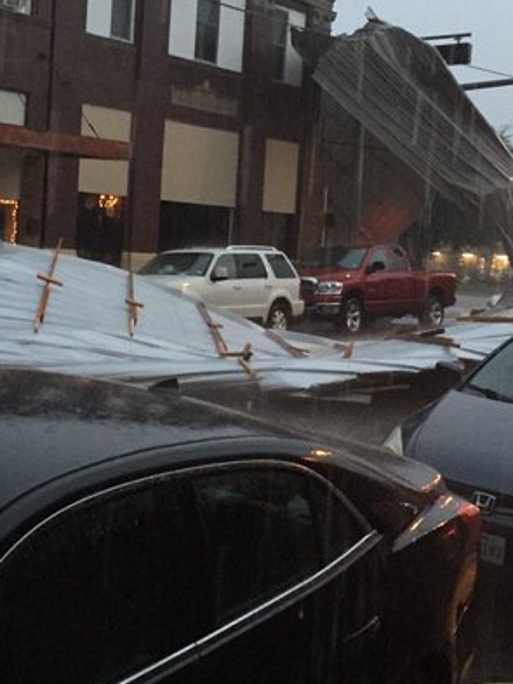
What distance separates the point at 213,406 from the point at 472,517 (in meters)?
1.18

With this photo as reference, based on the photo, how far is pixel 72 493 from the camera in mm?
2442

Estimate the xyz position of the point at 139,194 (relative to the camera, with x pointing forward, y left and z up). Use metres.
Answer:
(26.23, 2.90, 3.68)

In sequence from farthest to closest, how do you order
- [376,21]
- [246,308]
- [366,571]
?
[376,21], [246,308], [366,571]

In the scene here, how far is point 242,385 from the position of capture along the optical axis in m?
10.5

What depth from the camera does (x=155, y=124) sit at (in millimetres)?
26578

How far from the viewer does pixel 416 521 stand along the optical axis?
12.3 ft

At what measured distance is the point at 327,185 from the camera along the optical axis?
104 feet

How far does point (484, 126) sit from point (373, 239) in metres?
4.53

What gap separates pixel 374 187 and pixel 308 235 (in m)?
2.44

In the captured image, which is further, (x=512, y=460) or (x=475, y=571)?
(x=512, y=460)

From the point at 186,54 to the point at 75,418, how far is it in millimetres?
25836

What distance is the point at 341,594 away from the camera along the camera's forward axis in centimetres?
322

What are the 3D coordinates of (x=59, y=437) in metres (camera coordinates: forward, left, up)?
(2.72, 0.51, -0.25)

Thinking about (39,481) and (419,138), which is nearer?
(39,481)

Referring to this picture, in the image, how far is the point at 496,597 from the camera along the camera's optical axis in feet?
18.6

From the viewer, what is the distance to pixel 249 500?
3.01 meters

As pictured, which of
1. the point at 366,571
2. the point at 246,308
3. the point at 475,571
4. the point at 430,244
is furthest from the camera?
the point at 430,244

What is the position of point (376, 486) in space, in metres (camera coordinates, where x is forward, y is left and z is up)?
(3.61, -0.40, -0.48)

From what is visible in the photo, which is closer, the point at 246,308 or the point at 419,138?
the point at 246,308

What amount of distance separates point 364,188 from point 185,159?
6.35 meters

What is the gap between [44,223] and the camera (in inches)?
935

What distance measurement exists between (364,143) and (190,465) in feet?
95.5
